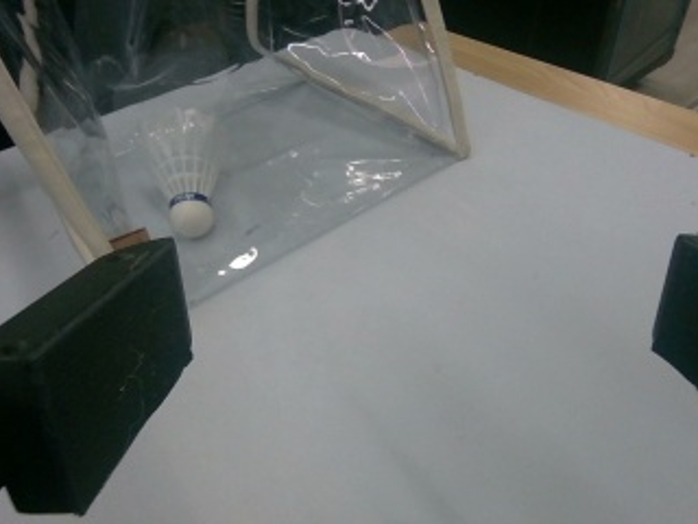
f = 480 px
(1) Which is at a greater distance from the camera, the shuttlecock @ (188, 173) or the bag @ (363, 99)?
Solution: bag
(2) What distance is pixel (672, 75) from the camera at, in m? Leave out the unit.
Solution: 1.782
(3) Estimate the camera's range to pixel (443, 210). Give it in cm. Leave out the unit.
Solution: 30.3
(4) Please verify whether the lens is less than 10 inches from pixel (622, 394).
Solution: yes
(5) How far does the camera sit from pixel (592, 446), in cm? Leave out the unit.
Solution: 18.8
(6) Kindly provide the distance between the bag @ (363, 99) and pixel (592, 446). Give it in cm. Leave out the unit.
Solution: 31.1
